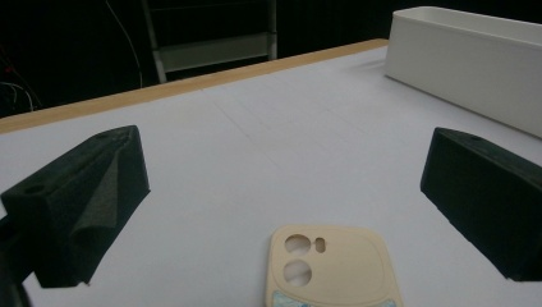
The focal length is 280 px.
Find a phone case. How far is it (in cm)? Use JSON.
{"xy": [332, 269], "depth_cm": 18.7}
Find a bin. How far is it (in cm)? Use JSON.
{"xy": [472, 58], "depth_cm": 33.8}
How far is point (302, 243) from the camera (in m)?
0.203
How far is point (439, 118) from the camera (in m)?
0.357
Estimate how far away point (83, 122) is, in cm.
34.8
